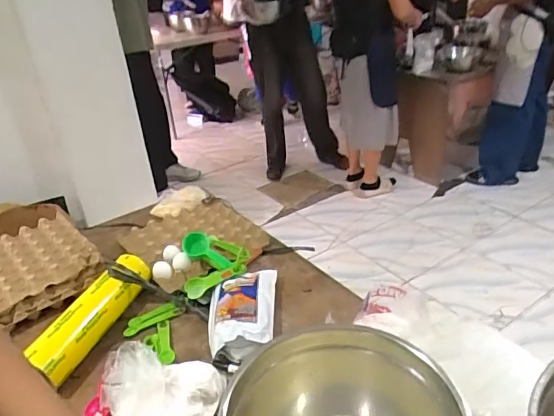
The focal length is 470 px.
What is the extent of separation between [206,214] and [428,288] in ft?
3.637

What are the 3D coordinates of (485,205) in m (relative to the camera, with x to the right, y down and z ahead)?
(1.102, -0.015, 2.457)

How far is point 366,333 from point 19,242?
893mm

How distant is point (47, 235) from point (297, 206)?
157.3 centimetres

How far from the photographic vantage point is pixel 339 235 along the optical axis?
90.74 inches

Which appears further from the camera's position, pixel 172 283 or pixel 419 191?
pixel 419 191

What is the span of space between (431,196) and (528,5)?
1077 mm

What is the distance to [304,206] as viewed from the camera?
8.432 feet

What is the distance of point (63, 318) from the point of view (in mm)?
878

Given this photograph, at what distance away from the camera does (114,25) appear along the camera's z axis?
148.7 cm

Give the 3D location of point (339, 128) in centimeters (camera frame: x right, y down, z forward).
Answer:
(37.5, -47.4, 279.9)

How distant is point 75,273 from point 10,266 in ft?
0.490

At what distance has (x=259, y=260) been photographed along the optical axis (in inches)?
43.71

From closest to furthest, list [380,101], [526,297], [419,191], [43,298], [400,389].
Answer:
[400,389] < [43,298] < [526,297] < [380,101] < [419,191]

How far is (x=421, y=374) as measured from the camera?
1.807 ft

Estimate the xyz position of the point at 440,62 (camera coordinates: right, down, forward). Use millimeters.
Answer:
(920, -819, 2617)

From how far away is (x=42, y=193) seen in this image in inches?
81.05

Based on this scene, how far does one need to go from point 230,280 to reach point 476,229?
163.5 cm

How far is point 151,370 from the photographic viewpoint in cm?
71.2

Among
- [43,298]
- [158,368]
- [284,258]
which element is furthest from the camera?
[284,258]

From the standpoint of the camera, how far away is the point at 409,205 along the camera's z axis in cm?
251.9

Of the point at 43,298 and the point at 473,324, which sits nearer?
the point at 473,324
